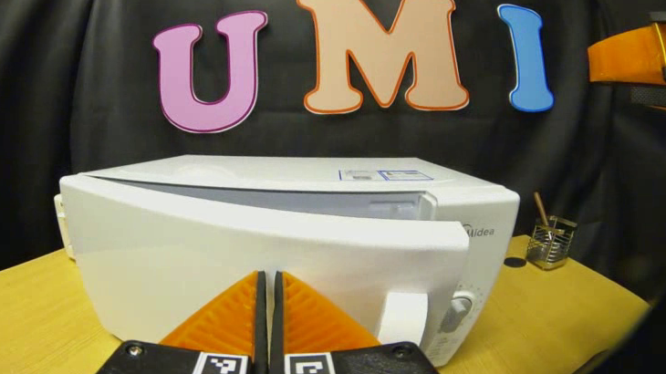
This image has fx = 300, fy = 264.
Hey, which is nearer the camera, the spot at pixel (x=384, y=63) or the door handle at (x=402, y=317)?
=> the door handle at (x=402, y=317)
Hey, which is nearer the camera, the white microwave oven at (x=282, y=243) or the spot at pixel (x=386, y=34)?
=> the white microwave oven at (x=282, y=243)
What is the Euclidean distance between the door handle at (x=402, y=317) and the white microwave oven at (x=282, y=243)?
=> 7.3 centimeters
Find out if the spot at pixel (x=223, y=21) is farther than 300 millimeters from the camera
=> yes
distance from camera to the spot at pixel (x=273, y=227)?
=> 14.3 centimeters
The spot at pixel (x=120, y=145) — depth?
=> 59.4 centimeters
